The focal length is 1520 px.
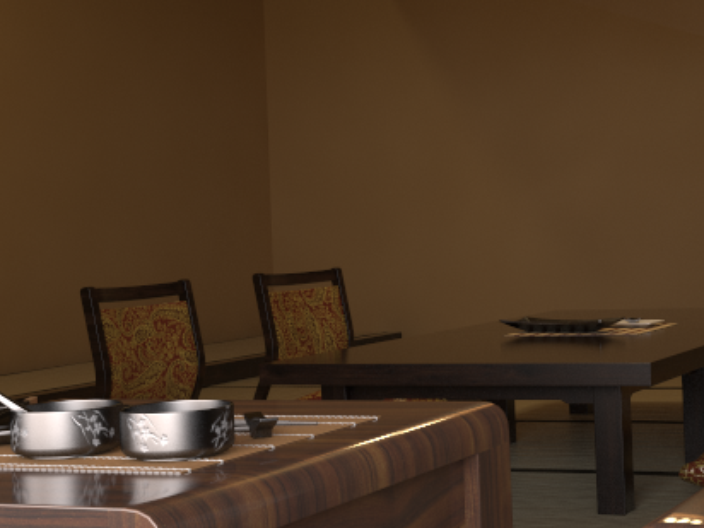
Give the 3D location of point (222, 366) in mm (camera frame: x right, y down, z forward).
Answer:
(-583, 469, 7133)

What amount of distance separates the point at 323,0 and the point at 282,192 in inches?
45.2

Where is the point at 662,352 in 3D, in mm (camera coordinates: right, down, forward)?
(724, 210, 3500)

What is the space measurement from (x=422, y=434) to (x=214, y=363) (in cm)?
592

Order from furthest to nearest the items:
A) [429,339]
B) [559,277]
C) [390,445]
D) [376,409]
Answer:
1. [559,277]
2. [429,339]
3. [376,409]
4. [390,445]

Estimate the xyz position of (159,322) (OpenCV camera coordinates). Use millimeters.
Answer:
(-557, 169, 4580)

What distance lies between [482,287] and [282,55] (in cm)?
186

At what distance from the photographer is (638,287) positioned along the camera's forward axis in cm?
802

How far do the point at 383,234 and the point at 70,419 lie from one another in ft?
24.9

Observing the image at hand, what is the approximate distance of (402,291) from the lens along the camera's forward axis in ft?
28.5

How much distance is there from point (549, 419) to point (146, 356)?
1.47 meters

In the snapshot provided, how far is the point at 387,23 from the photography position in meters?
8.69

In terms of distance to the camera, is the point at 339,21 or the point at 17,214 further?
the point at 339,21

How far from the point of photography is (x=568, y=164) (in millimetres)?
8180

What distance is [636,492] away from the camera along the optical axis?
369 centimetres

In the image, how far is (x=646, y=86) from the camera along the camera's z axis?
7948mm

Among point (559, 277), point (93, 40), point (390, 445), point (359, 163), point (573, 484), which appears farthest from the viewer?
point (359, 163)

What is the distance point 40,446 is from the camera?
118cm

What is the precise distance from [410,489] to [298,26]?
7857mm

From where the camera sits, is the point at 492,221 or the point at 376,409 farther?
the point at 492,221

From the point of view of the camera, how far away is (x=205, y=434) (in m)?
1.14

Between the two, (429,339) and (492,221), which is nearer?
(429,339)

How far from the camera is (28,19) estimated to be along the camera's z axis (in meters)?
7.29
